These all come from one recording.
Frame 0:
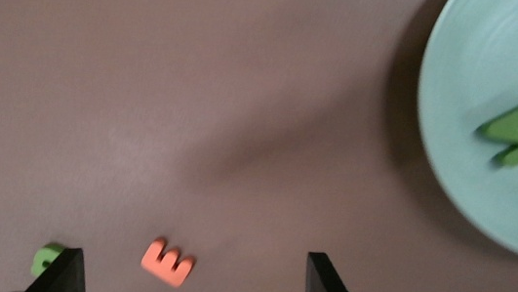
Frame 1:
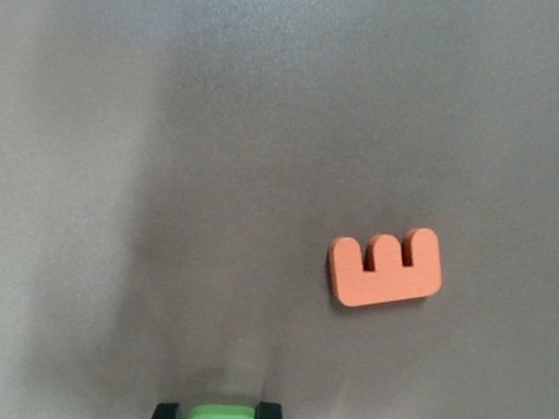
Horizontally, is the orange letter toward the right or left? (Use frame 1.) right
